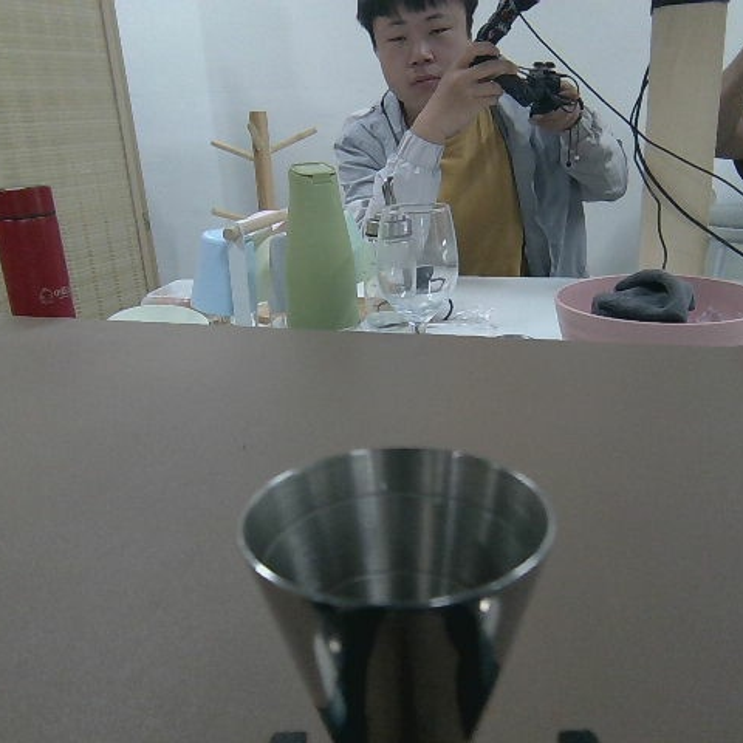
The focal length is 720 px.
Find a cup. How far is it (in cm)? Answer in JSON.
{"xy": [397, 571], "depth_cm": 13.4}
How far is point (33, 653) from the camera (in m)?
0.256
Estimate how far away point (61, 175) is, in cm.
167.8
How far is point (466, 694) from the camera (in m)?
0.107
